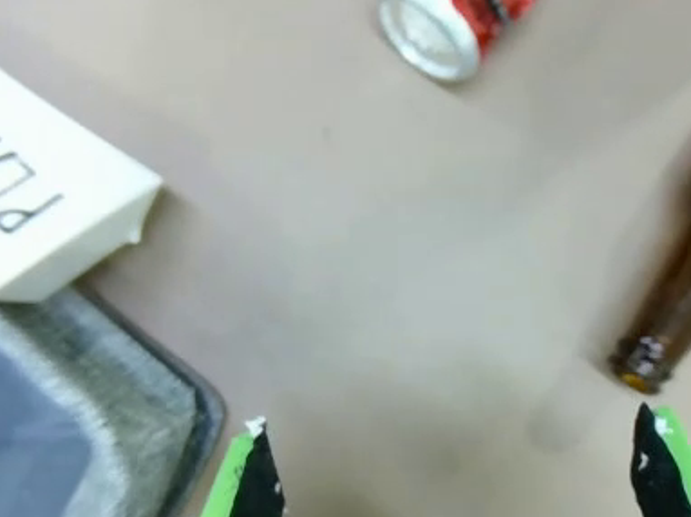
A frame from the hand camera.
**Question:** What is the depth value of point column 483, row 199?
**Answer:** 10.7 in

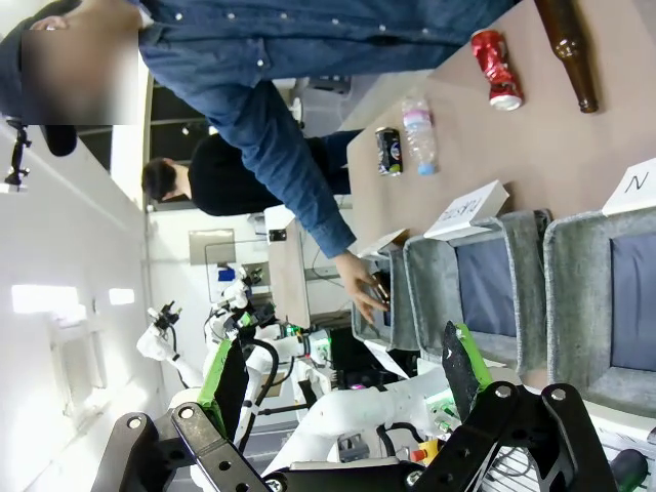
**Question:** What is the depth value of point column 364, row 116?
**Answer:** 122.3 in

